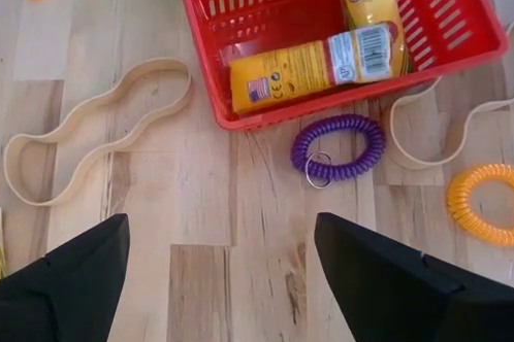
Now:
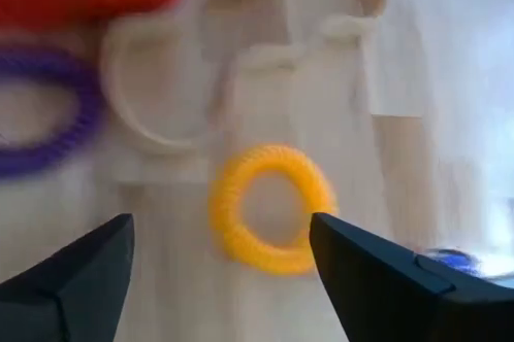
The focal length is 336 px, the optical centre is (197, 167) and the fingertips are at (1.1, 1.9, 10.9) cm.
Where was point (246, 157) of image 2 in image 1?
[475, 170]
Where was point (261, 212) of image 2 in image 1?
[485, 205]
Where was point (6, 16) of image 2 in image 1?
[334, 103]
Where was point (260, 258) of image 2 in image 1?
[485, 232]
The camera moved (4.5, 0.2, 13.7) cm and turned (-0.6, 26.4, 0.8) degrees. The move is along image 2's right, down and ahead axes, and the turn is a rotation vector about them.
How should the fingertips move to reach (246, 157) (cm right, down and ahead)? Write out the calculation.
Match in image 1: (475, 170)
Lens distortion: small, but the parallax is too slight for a reliable depth
Estimated depth ≈ 13.1 cm
Right of the camera = (x - centre x) * depth / focal length = (246 - 197) * 13.1 / 336 = 1.9 cm
Down from the camera = (y - centre y) * depth / focal length = (157 - 167) * 13.1 / 336 = -0.4 cm
From the fingertips = (right, down, depth) - fingertips = (1.9, -0.4, 13.1) - (1.1, 1.9, 10.9) = (0.8, -2.3, 2.2) cm
If I closed now, would that point be between the fingertips? no
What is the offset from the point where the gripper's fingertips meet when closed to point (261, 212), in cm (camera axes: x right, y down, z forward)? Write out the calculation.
Match in image 1: (485, 205)
Lens distortion: small, but the parallax is too slight for a reliable depth
Estimated depth ≈ 13.2 cm
Right of the camera = (x - centre x) * depth / focal length = (261 - 197) * 13.2 / 336 = 2.5 cm
Down from the camera = (y - centre y) * depth / focal length = (212 - 167) * 13.2 / 336 = 1.8 cm
From the fingertips = (right, down, depth) - fingertips = (2.5, 1.8, 13.2) - (1.1, 1.9, 10.9) = (1.4, -0.1, 2.3) cm
If I closed now, would that point be between the fingertips? no
